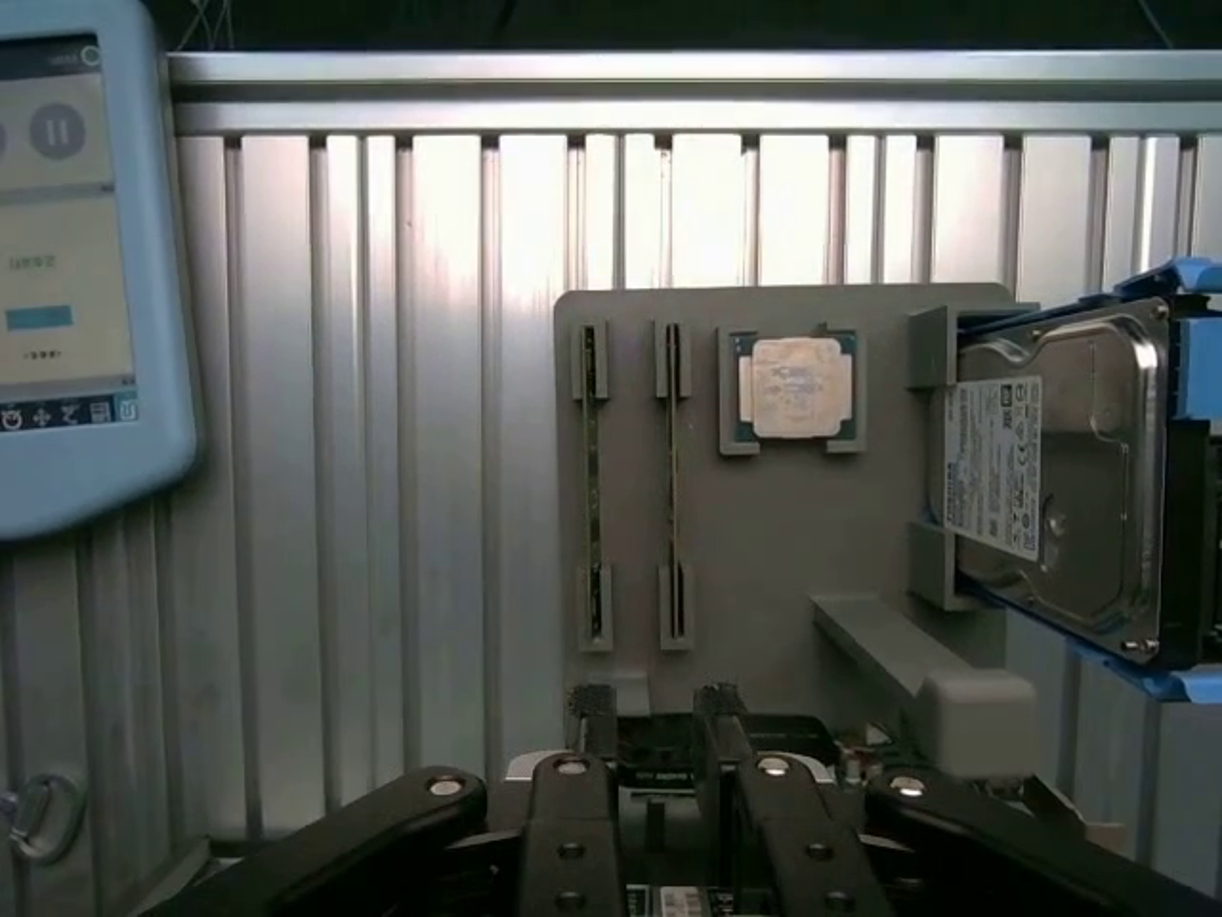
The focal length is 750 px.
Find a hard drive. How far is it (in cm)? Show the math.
Position in the image: (1075, 488)
Endpoints: (1073, 307), (1076, 634)
Apparent size = sqrt((1076 - 1073)^2 + (634 - 307)^2) = 327 px
Real size ≈ 10.2 cm
Distance = focal length * real size / apparent size = 750 * 10.2 / 327 = 23.4 cm
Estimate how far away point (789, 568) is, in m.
0.35
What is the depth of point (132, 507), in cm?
35.7
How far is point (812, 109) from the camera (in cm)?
34.1
